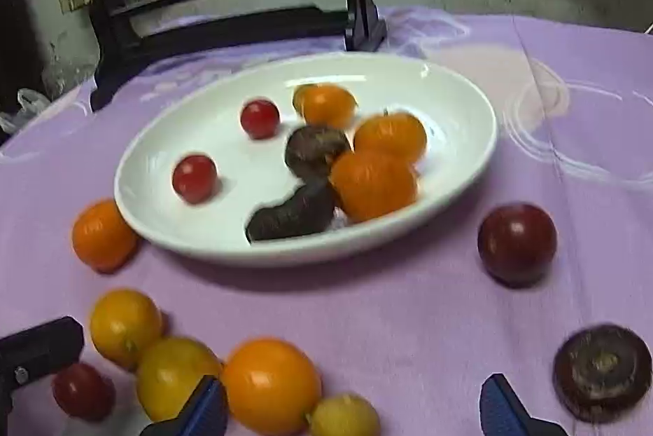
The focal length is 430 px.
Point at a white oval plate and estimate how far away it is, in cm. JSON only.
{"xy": [157, 206], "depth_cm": 25.8}
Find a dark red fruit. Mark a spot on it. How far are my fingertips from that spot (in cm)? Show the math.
Where the fingertips would meet: pixel (359, 388), depth ≈ 12.9 cm
Dark red fruit: pixel (517, 242), depth ≈ 18.4 cm
Ahead = object depth − fingertip depth = 18.4 − 12.9 = 5.5 cm
Right of the fingertips ≈ 7.2 cm
Down from the fingertips ≈ -4.9 cm
Straight-line distance = √(ahead² + right² + down²) = √(5.5² + 7.2² + (-4.9)²) = 10.3 cm
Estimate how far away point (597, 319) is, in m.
0.179
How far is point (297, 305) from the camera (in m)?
0.208
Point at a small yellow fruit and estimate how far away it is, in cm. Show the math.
Location: (345, 426)
Edges: (309, 428), (381, 428)
Apparent size = 381 − 309 = 72 px
Physical size ≈ 2.6 cm
Distance from the camera = focal length × physical size / apparent size = 430 × 2.6 / 72 = 15.5 cm
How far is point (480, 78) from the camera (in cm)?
33.7
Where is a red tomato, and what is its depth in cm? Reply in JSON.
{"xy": [83, 390], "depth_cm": 16.2}
